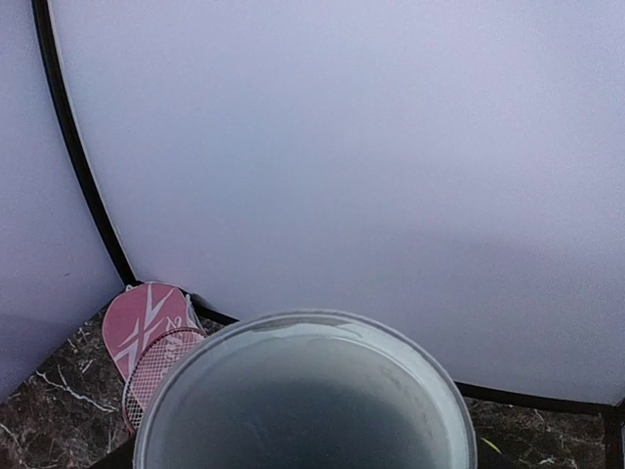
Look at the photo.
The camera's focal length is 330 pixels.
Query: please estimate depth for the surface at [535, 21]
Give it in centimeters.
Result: 21.9 cm
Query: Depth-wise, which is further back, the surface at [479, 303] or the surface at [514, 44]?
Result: The surface at [479, 303]
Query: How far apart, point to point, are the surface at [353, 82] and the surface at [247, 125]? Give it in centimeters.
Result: 16.1 cm
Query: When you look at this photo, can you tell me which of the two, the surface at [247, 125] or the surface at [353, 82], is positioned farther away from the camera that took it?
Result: The surface at [247, 125]
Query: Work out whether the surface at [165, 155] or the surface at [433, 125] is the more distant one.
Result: The surface at [165, 155]
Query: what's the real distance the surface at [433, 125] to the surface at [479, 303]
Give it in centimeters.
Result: 24.7 cm
